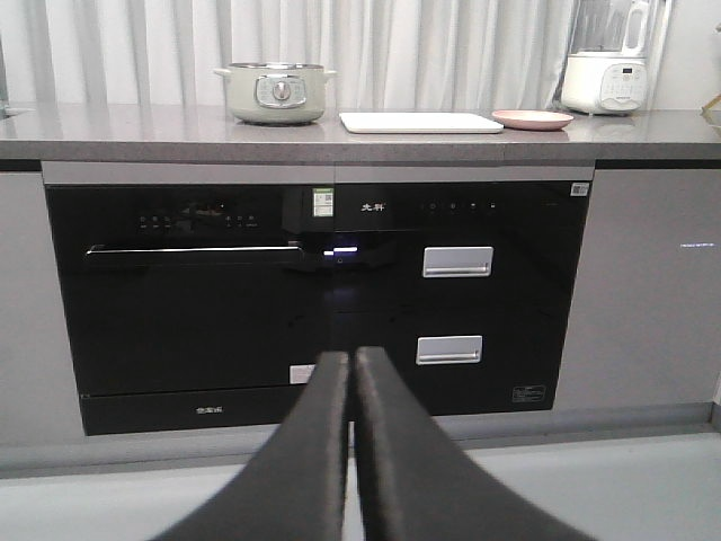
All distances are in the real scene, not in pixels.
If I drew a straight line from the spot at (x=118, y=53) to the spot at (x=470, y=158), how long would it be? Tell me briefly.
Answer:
About 1.11 m.
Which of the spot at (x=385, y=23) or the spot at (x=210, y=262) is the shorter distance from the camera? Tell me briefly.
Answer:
Going with the spot at (x=210, y=262).
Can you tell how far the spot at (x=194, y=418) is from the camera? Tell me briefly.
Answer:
Roughly 1.37 m.
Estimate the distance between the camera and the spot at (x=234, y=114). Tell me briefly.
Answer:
Estimated at 1.37 m.
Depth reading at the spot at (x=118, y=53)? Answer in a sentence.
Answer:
The camera is 1.65 m from the spot at (x=118, y=53).
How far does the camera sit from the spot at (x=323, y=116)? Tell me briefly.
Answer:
Close to 1.54 m.
